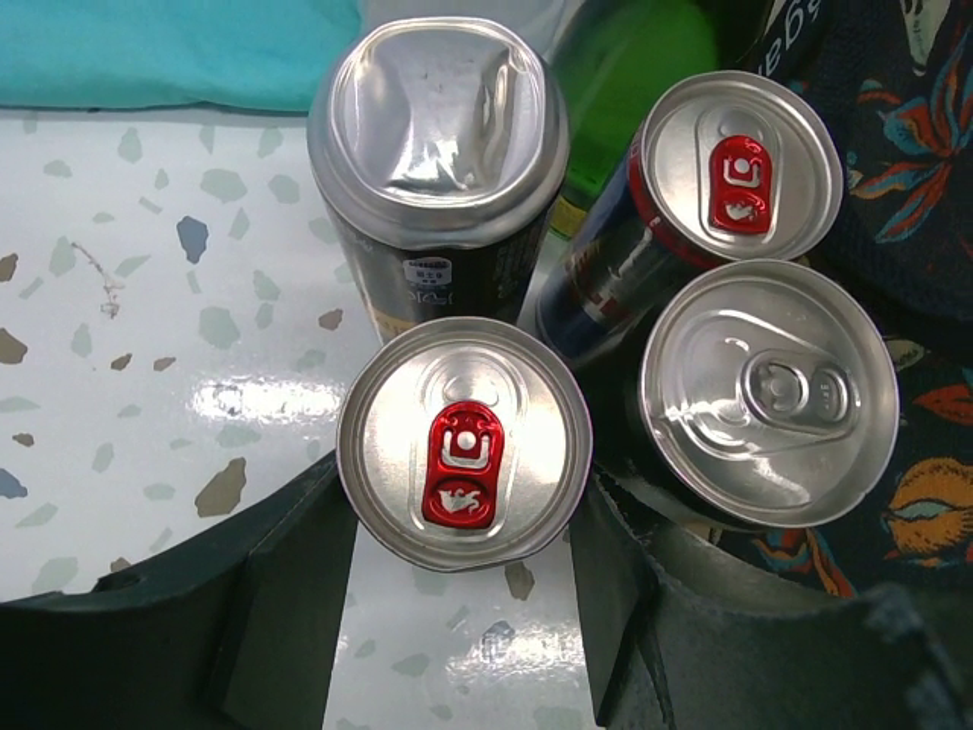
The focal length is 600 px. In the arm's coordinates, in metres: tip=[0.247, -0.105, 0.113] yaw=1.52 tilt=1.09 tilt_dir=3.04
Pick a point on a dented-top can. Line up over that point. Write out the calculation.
Dented-top can: pixel (435, 137)
Spot straight below the gripper: (463, 467)
Offset right in the image: about -0.010 m
Offset up in the image: about 0.059 m
Image right, in the arm's axes = (cos(yaw), sin(yaw)) = (cos(1.52), sin(1.52)) = (0.051, 0.999)
Image up, in the arm's axes = (-sin(yaw), cos(yaw)) = (-0.999, 0.051)
Move = offset right * image right + offset up * image up = -0.010 * (0.051, 0.999) + 0.059 * (-0.999, 0.051) = (-0.059, -0.007) m
New position = tip + move = (0.247, -0.105) + (-0.059, -0.007) = (0.188, -0.112) m
Distance to move = sqrt((-0.059)^2 + (-0.007)^2) = 0.059 m
Lined up before the move (within 0.02 m)? 0.059 >= 0.02, so no
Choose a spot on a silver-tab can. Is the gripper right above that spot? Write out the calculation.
Silver-tab can: pixel (766, 394)
Spot straight below the gripper: (463, 467)
Offset right in the image: about 0.056 m
Offset up in the image: about 0.011 m
Image right, in the arm's axes = (cos(yaw), sin(yaw)) = (cos(1.52), sin(1.52)) = (0.051, 0.999)
Image up, in the arm's axes = (-sin(yaw), cos(yaw)) = (-0.999, 0.051)
Move = offset right * image right + offset up * image up = 0.056 * (0.051, 0.999) + 0.011 * (-0.999, 0.051) = (-0.008, 0.057) m
New position = tip + move = (0.247, -0.105) + (-0.008, 0.057) = (0.239, -0.048) m
Distance to move = sqrt((-0.008)^2 + 0.057^2) = 0.058 m
Lined up (within 0.02 m)? 0.058 >= 0.02, so no
